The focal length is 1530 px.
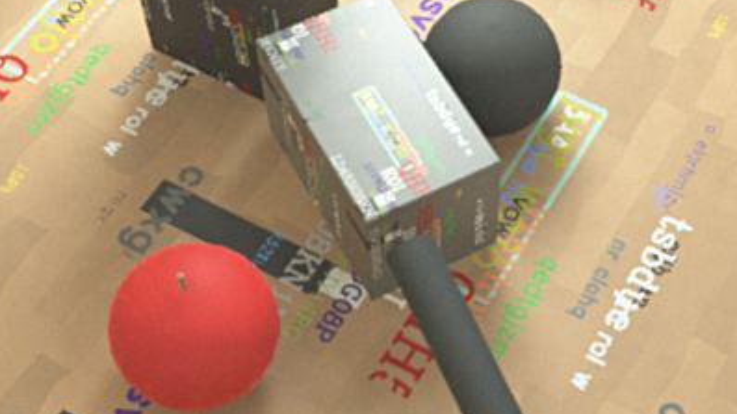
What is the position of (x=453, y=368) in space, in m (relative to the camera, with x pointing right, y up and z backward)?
(0.033, -0.063, -0.601)

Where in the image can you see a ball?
(498, 62)

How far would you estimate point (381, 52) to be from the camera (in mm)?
680

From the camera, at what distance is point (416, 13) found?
2.554 feet

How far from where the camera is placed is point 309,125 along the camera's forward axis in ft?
2.167

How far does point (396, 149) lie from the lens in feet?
2.140

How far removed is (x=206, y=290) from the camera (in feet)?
2.044

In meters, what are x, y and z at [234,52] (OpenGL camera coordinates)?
(-0.062, 0.073, -0.729)

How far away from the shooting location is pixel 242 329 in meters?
0.623

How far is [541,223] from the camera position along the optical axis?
2.324 feet

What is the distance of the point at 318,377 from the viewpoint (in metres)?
0.671
